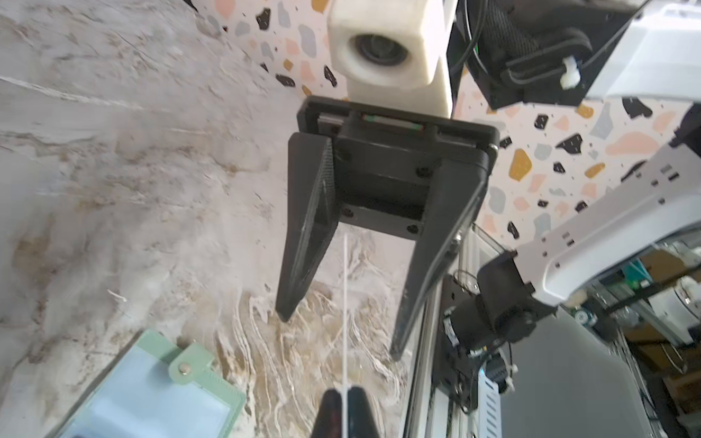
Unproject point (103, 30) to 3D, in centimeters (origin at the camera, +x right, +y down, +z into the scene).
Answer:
(-34.9, -24.8, 48.9)

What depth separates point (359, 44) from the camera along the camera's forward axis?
12.6cm

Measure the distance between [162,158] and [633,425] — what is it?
917mm

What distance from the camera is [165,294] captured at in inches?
13.20

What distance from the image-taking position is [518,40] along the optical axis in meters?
0.212

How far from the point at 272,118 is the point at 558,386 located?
0.649 meters

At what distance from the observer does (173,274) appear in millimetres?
350

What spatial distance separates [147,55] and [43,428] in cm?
45.6

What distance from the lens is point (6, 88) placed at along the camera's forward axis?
0.359 m

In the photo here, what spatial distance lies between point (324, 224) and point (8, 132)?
0.354 metres

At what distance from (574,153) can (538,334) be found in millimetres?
327

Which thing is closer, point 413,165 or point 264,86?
point 413,165

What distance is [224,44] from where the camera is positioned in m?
0.647

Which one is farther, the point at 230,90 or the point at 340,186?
the point at 230,90

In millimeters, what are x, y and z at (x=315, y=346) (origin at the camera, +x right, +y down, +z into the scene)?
(-39, 131, 397)

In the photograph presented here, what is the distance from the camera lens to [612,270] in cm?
40.6

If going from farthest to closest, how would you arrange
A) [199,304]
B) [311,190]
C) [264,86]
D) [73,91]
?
1. [264,86]
2. [73,91]
3. [199,304]
4. [311,190]

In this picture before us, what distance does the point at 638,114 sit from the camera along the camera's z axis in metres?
0.628

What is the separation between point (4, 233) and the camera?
0.945 ft

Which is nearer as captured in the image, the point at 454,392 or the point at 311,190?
the point at 311,190

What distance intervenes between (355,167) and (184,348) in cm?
24.1

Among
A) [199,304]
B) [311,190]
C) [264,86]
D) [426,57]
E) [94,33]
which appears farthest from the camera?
[264,86]

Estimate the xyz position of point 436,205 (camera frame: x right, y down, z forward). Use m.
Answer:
(0.037, -0.005, 0.156)
